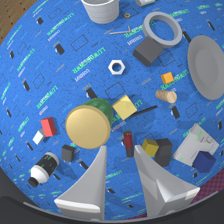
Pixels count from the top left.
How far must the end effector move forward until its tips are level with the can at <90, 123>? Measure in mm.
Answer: 50
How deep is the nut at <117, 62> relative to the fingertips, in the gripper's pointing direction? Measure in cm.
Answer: 13.9
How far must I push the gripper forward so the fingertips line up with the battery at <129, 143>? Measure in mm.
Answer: 136
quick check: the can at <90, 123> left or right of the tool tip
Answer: left
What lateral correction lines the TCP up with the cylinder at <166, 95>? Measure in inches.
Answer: 3.6 to the right
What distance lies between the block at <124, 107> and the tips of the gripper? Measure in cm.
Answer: 12.2
